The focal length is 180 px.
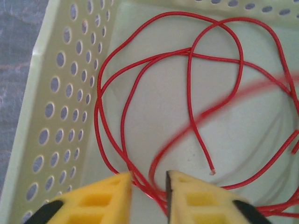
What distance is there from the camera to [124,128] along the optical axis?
16.6 centimetres

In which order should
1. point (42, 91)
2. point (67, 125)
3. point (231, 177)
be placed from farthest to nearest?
point (231, 177), point (67, 125), point (42, 91)

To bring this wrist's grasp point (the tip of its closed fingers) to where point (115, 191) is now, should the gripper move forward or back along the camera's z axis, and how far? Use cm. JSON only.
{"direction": "back", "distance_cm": 2.3}

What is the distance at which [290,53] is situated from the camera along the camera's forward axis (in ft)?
0.56

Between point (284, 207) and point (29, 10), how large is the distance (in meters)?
0.30

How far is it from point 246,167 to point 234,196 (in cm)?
11.5

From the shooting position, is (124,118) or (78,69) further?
(124,118)

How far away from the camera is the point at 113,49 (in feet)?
0.55

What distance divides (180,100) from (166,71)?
1.16 inches

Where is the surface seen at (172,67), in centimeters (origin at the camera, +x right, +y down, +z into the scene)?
(2.3, -4.2, 17.1)

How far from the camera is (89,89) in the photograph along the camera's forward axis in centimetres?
14.3

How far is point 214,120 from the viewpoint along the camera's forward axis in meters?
0.17

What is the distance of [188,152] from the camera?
0.539ft

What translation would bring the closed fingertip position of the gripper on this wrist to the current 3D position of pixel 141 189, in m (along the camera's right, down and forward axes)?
(-0.006, 0.031, 0.063)

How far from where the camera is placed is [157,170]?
0.16 metres

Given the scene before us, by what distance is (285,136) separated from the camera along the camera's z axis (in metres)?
0.16

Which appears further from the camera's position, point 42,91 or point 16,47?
point 16,47

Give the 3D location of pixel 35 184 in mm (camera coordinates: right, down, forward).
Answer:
(-60, 39, 98)

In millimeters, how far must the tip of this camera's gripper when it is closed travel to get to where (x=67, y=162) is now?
67

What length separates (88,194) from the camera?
2.78 inches

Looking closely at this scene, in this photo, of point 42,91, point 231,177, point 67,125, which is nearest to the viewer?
point 42,91

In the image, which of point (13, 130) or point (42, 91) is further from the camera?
point (13, 130)

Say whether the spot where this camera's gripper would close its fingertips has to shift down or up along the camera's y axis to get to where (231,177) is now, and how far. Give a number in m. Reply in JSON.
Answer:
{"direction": "down", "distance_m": 0.023}

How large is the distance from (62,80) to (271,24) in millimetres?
188

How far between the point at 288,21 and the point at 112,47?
0.16 metres

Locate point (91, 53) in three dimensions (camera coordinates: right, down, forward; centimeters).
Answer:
(-4.1, -4.3, 13.4)

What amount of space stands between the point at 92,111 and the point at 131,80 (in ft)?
0.15
